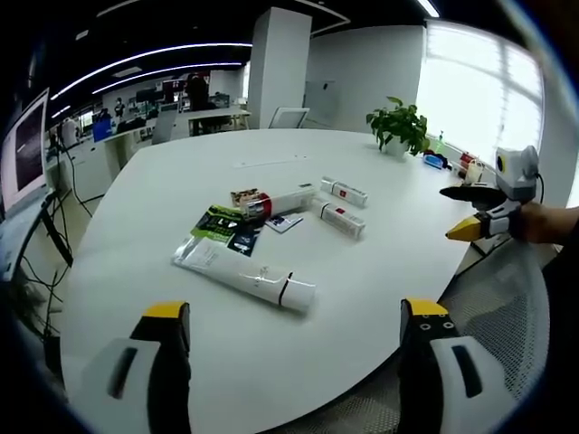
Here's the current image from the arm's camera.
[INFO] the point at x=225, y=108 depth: 3.334 m
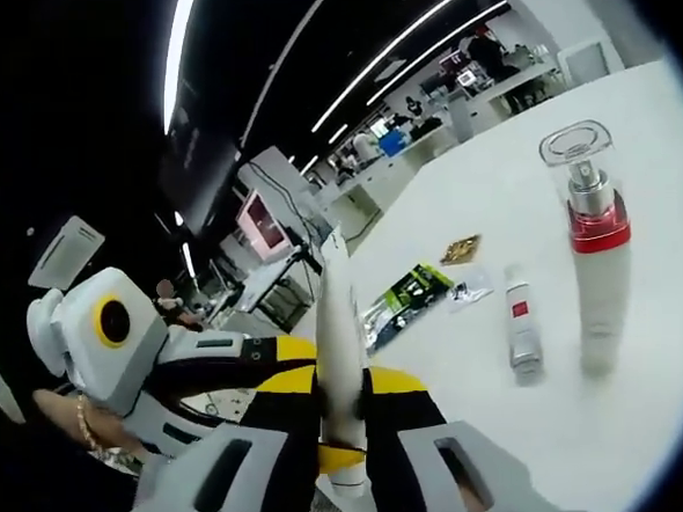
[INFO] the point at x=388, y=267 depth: 0.524 m
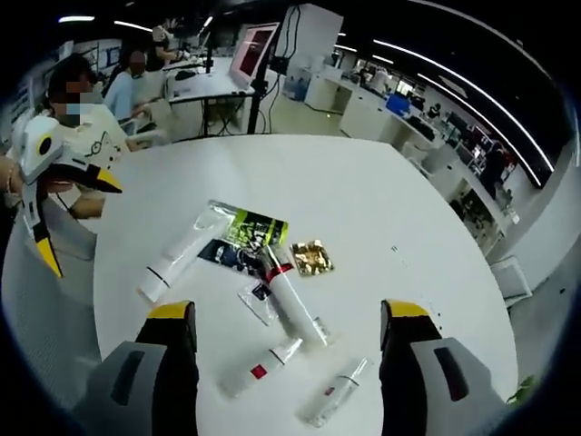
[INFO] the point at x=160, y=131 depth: 0.710 m
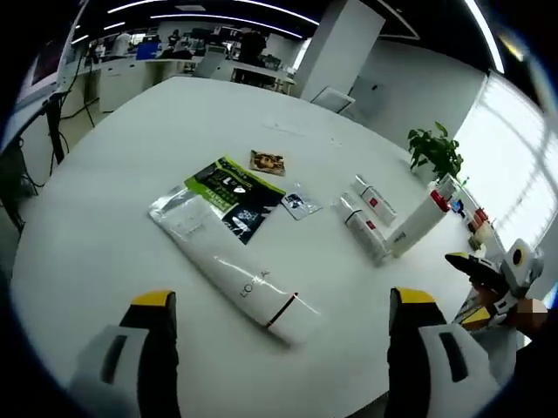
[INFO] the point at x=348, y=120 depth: 1.043 m
